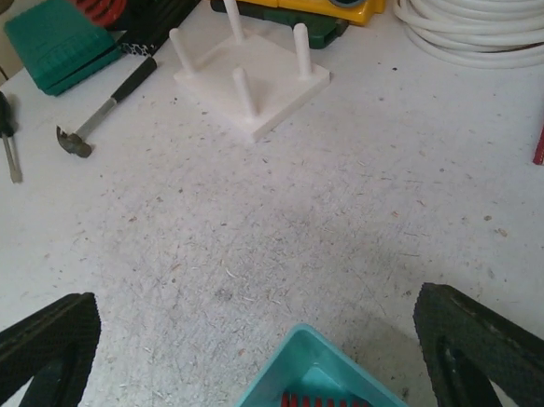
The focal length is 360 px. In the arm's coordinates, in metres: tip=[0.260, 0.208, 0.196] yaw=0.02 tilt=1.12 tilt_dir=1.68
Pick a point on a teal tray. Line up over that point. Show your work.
Teal tray: at (306, 367)
Spot straight below the gripper: (304, 392)
Gap right in the image ≈ 0.002 m
Gap up in the image ≈ 0.015 m
Image right, in the arm's axes = (cos(yaw), sin(yaw)) = (cos(0.02), sin(0.02)) = (1.000, 0.020)
Image up, in the arm's axes = (-sin(yaw), cos(yaw)) = (-0.020, 1.000)
Move = gap right × image right + gap up × image up = 0.002 × (1.000, 0.020) + 0.015 × (-0.020, 1.000) = (0.002, 0.015) m
Target = tip + move = (0.260, 0.208) + (0.002, 0.015) = (0.262, 0.223) m
Distance to move = √(0.002² + 0.015²) = 0.015 m
Lined up already (within 0.02 m)? 0.015 < 0.02, so yes
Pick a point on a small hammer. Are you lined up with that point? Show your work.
Small hammer: at (74, 143)
Spot straight below the gripper: (304, 392)
Gap right in the image ≈ -0.247 m
Gap up in the image ≈ 0.256 m
Image right, in the arm's axes = (cos(yaw), sin(yaw)) = (cos(0.02), sin(0.02)) = (1.000, 0.020)
Image up, in the arm's axes = (-sin(yaw), cos(yaw)) = (-0.020, 1.000)
Move = gap right × image right + gap up × image up = -0.247 × (1.000, 0.020) + 0.256 × (-0.020, 1.000) = (-0.252, 0.251) m
Target = tip + move = (0.260, 0.208) + (-0.252, 0.251) = (0.008, 0.459) m
Distance to move = √((-0.252)² + 0.251²) = 0.356 m
Lined up (within 0.02 m)? 0.356 ≥ 0.02, so no
